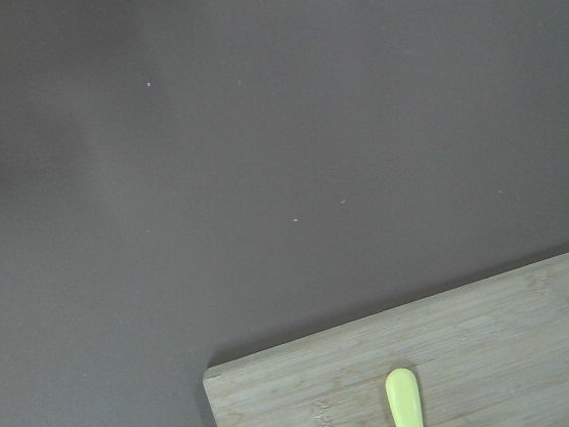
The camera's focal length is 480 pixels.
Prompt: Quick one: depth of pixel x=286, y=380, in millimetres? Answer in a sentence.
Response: Pixel x=286, y=380 appears at a camera distance of 323mm.

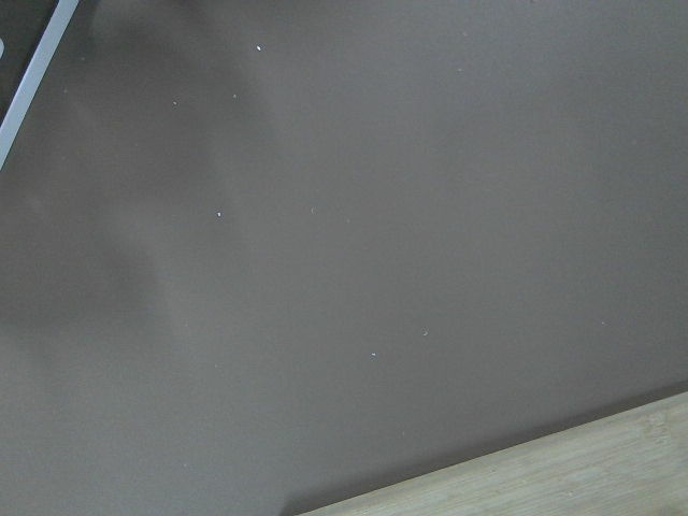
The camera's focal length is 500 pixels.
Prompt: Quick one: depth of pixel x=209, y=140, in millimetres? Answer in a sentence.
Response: Pixel x=209, y=140 appears at a camera distance of 322mm.

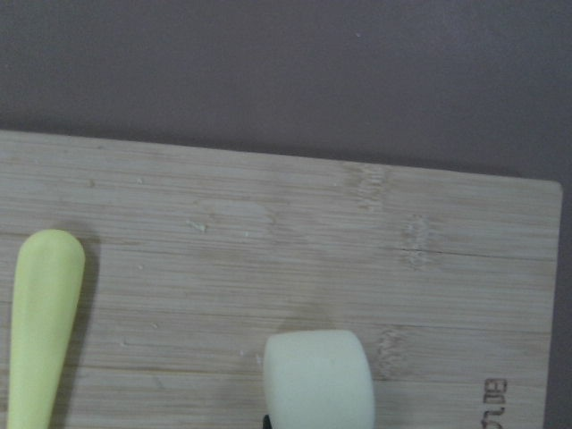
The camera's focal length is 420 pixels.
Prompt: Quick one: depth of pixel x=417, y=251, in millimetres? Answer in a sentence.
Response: Pixel x=417, y=251 appears at a camera distance of 167mm.

